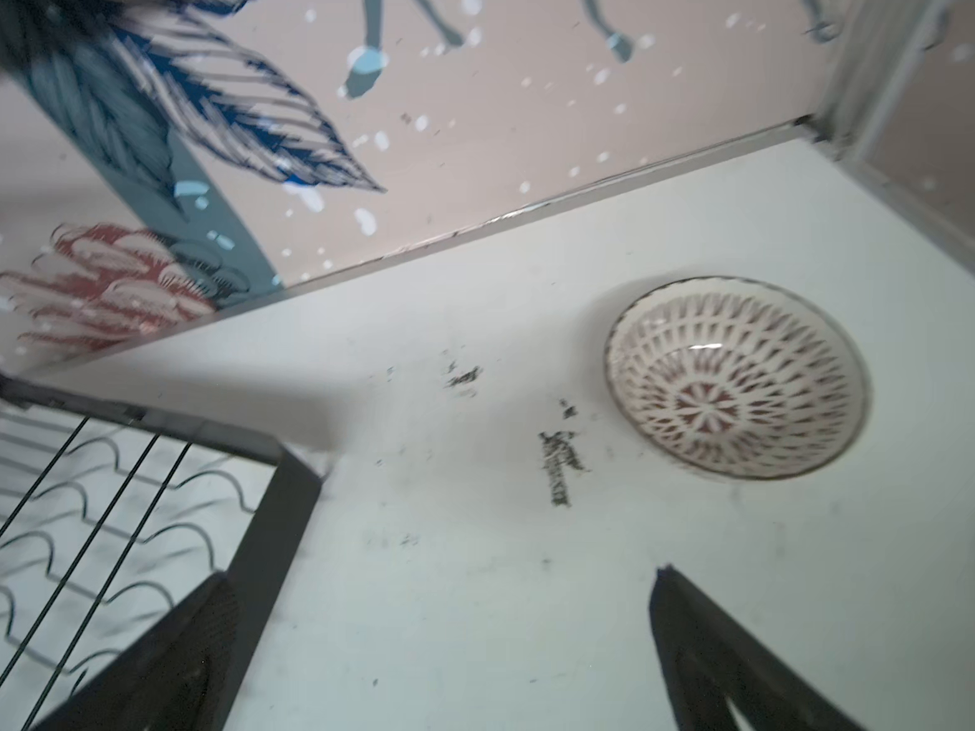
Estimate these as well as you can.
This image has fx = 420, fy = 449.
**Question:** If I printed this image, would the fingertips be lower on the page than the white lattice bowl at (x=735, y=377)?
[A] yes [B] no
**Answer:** [A]

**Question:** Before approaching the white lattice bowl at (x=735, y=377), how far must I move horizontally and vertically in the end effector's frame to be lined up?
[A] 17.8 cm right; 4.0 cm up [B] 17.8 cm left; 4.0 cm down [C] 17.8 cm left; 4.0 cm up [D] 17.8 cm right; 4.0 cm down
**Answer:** [D]

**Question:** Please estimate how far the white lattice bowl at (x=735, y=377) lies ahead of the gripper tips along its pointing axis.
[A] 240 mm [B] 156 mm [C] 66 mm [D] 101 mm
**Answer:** [B]

